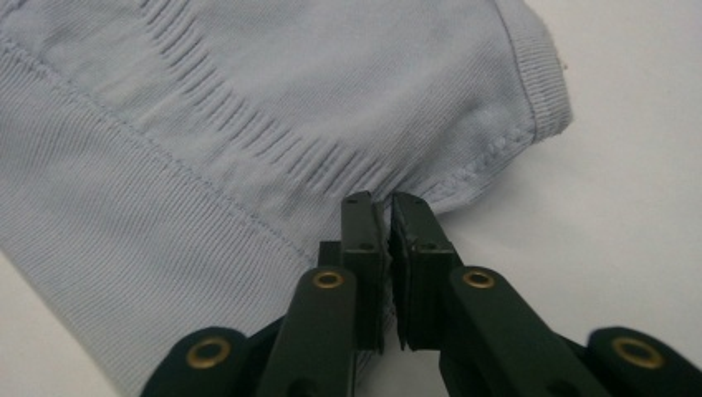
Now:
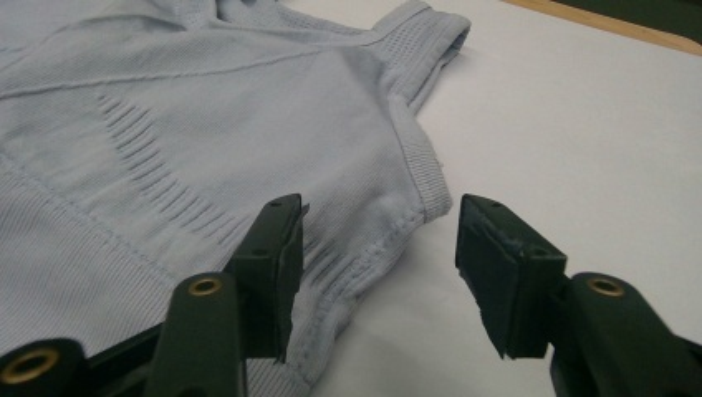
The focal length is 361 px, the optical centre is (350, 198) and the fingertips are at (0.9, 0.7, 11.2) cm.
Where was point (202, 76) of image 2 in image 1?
out of view
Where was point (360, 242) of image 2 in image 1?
[446, 164]
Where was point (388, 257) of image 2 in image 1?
[479, 184]
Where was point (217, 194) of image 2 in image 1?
[279, 107]
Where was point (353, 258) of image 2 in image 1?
[435, 183]
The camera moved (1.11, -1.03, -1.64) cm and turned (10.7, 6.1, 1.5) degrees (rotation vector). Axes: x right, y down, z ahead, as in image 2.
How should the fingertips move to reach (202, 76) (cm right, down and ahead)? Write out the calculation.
Match in image 1: out of view, so can't triangulate
Depth by eye ≈ 21.9 cm
Right of the camera = (x − centre x) × depth ÷ focal length = (202 − 350) × 21.9 ÷ 361 = -9.0 cm
Down from the camera = (y − centre y) × depth ÷ focal length = (76 − 198) × 21.9 ÷ 361 = -7.4 cm
Offset = (right, down, depth) − fingertips = (-9.0, -7.4, 21.9) − (0.9, 0.7, 11.2) = (-9.9, -8.1, 10.7) cm
Between the fingers? no
